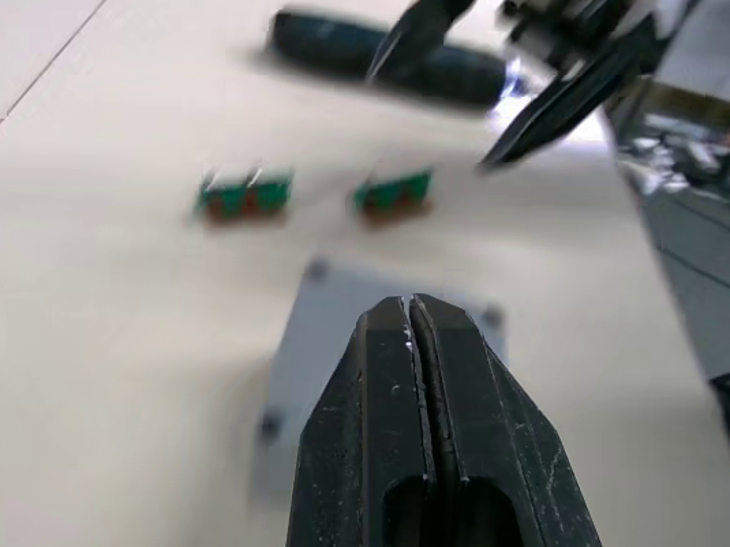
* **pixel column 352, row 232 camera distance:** 271 millimetres
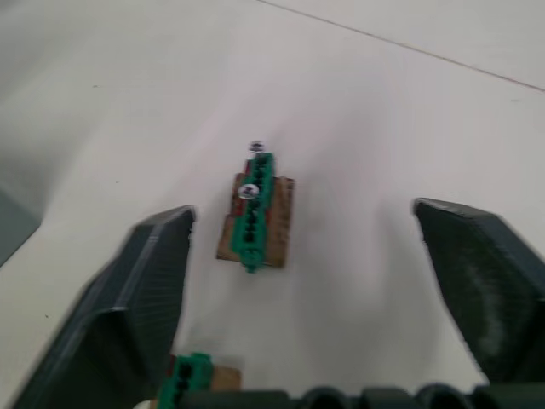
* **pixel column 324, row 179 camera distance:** 145 millimetres
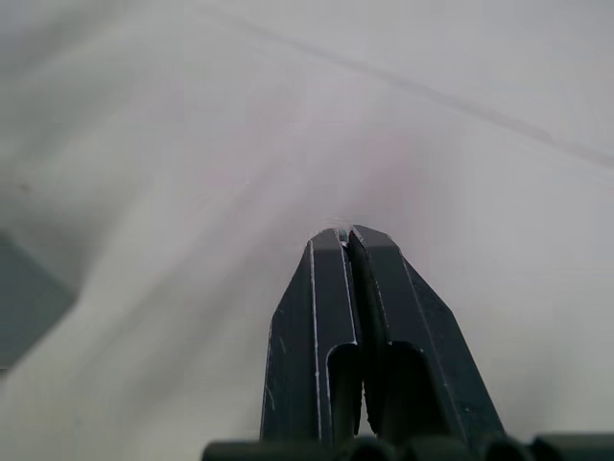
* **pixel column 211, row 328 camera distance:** 143 millimetres
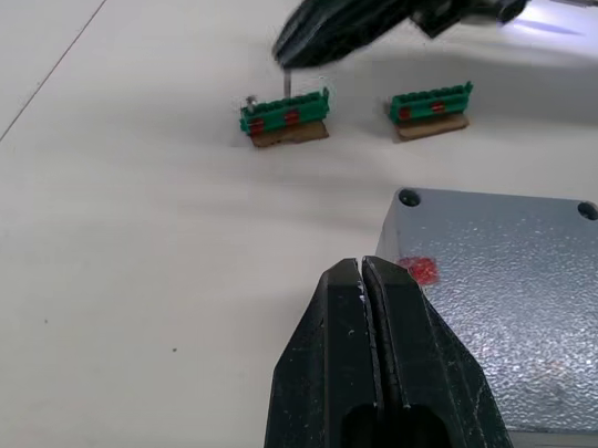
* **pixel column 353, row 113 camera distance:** 226 millimetres
